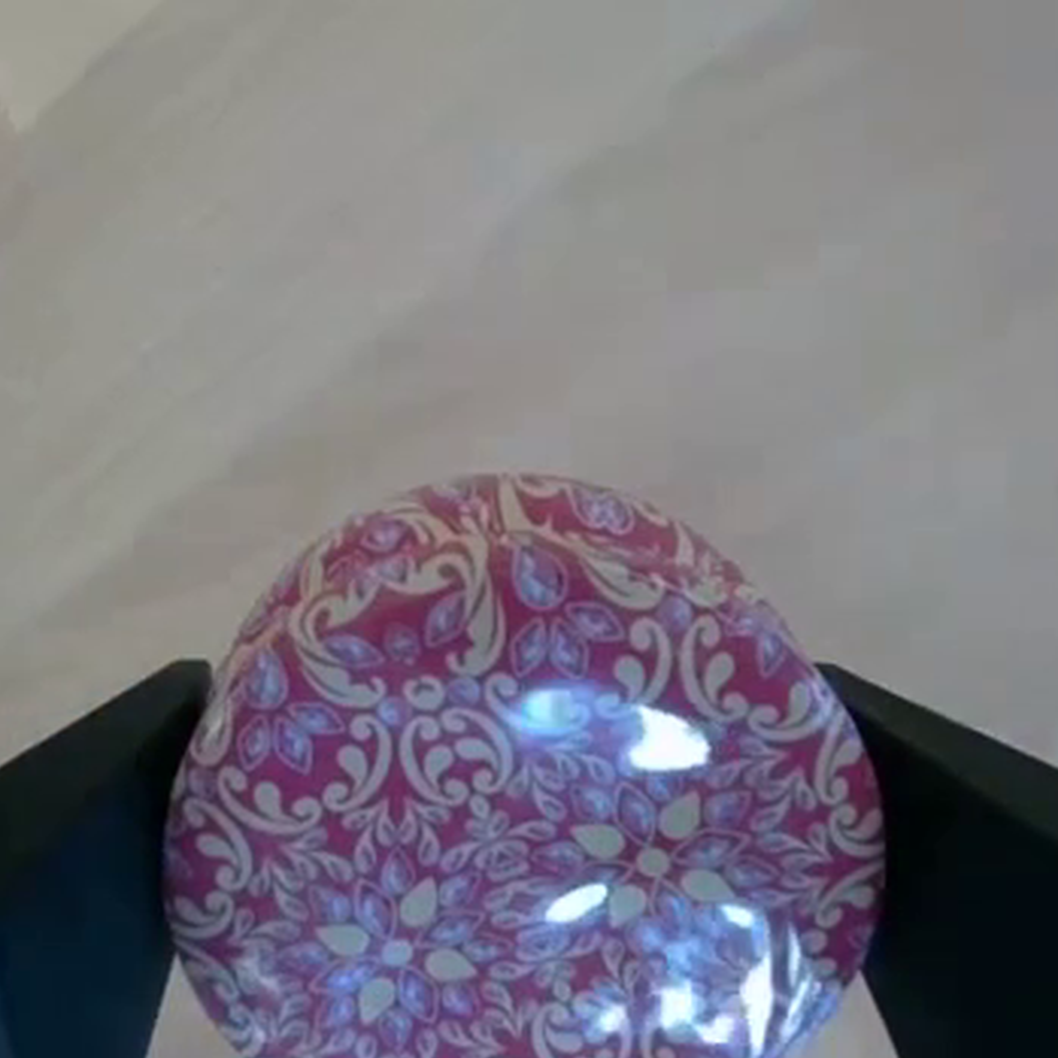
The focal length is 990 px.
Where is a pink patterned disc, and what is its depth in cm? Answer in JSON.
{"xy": [529, 807], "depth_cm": 7.8}
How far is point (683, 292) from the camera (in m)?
0.155
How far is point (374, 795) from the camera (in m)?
0.078
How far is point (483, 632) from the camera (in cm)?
7.6
